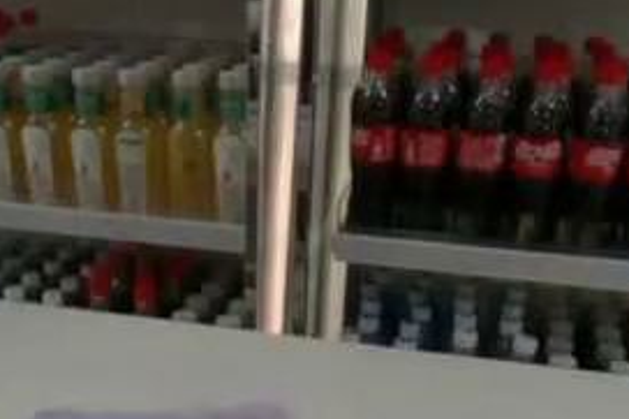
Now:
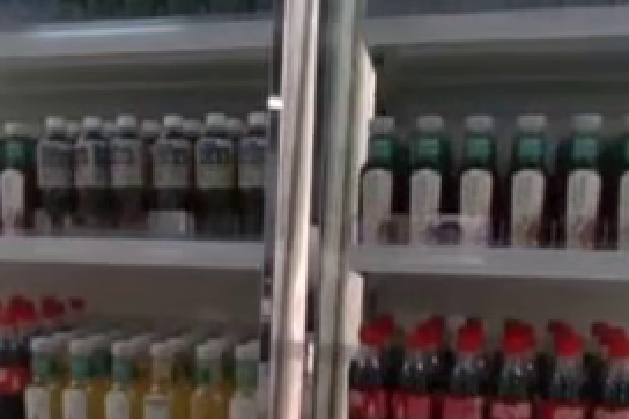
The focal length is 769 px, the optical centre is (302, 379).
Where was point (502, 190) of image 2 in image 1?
out of view
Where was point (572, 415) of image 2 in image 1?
[608, 157]
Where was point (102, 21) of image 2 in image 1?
out of view
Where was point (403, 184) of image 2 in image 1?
out of view
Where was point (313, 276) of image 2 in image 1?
out of view
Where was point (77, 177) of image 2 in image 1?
out of view
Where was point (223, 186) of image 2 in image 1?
out of view
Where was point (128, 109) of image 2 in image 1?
out of view
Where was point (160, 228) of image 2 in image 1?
out of view
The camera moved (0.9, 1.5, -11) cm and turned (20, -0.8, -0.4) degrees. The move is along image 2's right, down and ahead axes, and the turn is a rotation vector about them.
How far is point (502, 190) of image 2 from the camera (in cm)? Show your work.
Same point in image 1: out of view, so can't triangulate
Depth by eye ≈ 112.6 cm
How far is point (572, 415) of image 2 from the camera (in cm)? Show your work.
Same point in image 1: (608, 157)
Lens distortion: small
Without the rotation = (608, 157) rotated by (-20, 0.8, 0.4) degrees = (610, 433)
Parallax in x = 610 - 572 = 38 px
Pixels from centre = 610 - 302 = 308 px
Depth = (focal length × move right - pixels from centre × move ahead) / parallax = (769 × 0.9 - 308 × (-11)) / 38 = (692.1 - (-3388)) / 38 = 4080.1 / 38 = 107.4 cm
